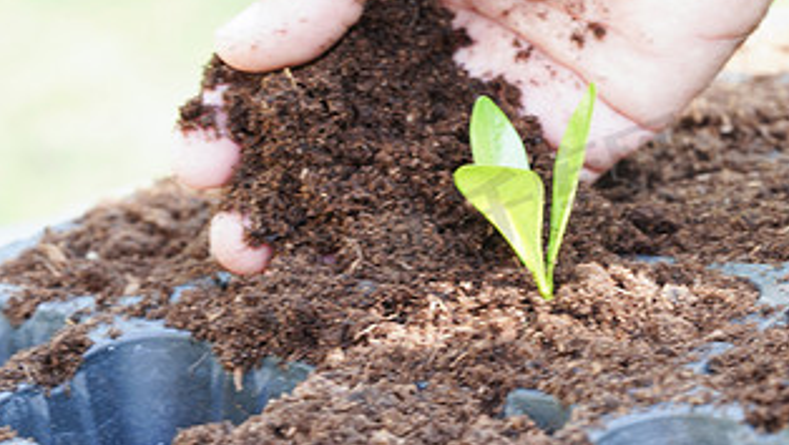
**0.5 inches: is the green seedling wider than that? (Y/N)**
Y.

**If I'm looking through this camera, how far away is the green leaf at x=569, y=172? [inches]**
14.6 inches.

**Give me the range from the camera to the green seedling. [inches]**
14.1 inches.

**Can you measure the green leaf at x=569, y=172 to the green seedling at x=523, y=187? [inches]**
0.7 inches.

**Can u tell how long the green leaf at x=569, y=172 is
[inches]**
1.5 inches.

